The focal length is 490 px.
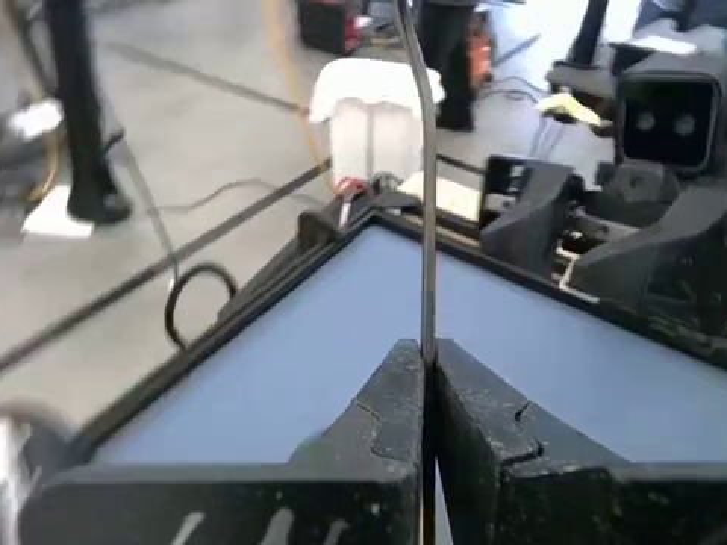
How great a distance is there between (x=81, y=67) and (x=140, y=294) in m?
0.847

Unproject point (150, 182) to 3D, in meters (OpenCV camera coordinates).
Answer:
(-1.058, -0.450, 2.492)

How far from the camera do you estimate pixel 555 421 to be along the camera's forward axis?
65mm

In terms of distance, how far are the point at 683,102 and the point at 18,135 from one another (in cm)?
295.8

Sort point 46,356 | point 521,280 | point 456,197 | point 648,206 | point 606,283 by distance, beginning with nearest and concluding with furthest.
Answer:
point 606,283
point 648,206
point 521,280
point 456,197
point 46,356

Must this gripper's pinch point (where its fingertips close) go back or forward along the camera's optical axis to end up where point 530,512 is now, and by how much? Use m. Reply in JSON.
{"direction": "back", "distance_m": 0.057}

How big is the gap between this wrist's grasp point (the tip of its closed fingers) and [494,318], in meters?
0.501

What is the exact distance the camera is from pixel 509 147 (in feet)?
8.986

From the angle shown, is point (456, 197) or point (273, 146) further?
point (273, 146)

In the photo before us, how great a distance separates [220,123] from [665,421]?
298.6 cm

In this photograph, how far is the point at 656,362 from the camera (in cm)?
53.4

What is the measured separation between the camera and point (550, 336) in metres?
0.565

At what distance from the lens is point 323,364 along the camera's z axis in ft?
1.761

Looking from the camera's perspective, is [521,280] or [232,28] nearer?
[521,280]

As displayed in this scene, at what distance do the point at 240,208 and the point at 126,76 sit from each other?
204.3 centimetres

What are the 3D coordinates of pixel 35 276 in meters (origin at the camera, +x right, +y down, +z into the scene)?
(-1.289, 0.015, 1.975)

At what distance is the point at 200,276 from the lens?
180.1cm

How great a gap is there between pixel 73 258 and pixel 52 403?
744 mm

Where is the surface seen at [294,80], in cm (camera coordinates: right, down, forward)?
(-48.9, -137.1, 354.1)

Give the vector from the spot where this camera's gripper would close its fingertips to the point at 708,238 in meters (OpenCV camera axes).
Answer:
(0.130, -0.035, 0.090)

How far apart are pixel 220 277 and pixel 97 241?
0.770 metres

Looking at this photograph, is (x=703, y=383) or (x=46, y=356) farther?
(x=46, y=356)

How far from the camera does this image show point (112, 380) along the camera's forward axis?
1.600 metres

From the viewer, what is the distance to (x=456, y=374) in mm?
83

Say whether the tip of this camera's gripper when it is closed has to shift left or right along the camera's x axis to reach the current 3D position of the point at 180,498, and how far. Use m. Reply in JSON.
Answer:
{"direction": "left", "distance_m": 0.028}

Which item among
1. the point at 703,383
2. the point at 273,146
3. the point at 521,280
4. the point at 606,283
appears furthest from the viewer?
the point at 273,146

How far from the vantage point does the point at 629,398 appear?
1.631 ft
